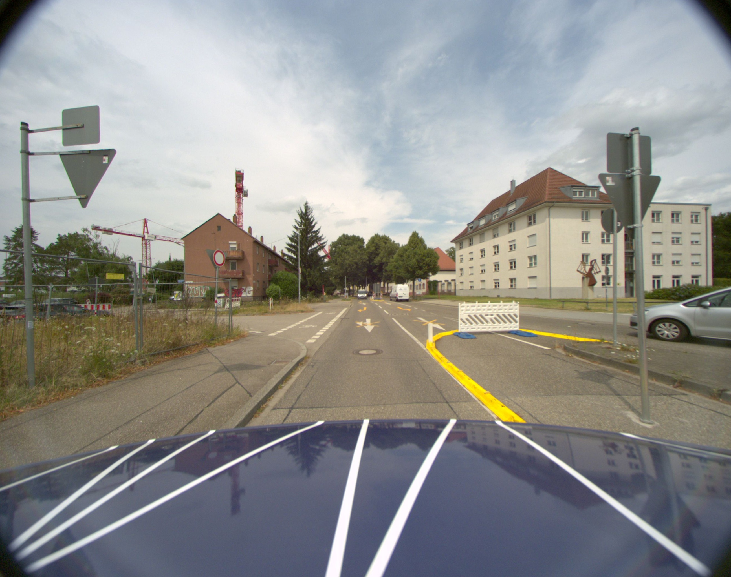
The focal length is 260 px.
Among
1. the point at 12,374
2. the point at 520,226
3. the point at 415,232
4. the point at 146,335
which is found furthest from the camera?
the point at 415,232

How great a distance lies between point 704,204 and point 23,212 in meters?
58.1

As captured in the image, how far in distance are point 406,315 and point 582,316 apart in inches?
405

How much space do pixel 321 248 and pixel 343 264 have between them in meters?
12.8

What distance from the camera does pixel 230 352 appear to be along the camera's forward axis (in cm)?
697

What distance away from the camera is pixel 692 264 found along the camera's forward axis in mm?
33459

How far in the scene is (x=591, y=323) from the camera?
12.1m

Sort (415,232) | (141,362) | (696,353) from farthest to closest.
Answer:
(415,232) → (696,353) → (141,362)

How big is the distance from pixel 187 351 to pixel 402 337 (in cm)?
640

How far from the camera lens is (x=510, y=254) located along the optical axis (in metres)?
37.5

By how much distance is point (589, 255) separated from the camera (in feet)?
104

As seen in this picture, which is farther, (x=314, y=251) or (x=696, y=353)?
(x=314, y=251)

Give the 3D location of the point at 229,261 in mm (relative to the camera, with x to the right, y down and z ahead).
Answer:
(-19941, -4339, 37236)

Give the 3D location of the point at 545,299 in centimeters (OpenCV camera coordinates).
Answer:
(2082, 94, 2997)

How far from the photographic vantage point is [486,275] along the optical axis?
142ft

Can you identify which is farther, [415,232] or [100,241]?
[100,241]

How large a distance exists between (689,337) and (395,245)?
56.2 m

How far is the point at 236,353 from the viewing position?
6.87 m

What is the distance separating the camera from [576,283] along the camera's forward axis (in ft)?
102

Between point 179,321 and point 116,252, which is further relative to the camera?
point 116,252

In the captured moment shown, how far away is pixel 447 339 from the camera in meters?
8.61

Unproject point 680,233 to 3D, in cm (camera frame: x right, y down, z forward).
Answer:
(4051, -740, 3319)

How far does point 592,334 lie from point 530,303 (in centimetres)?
1809
